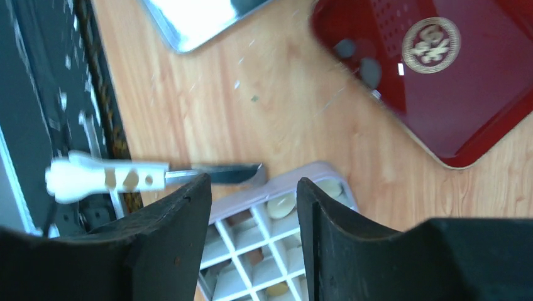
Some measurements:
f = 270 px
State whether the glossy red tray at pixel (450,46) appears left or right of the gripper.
right
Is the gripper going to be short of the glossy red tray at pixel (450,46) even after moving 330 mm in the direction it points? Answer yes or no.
no
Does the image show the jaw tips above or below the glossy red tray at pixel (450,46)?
below
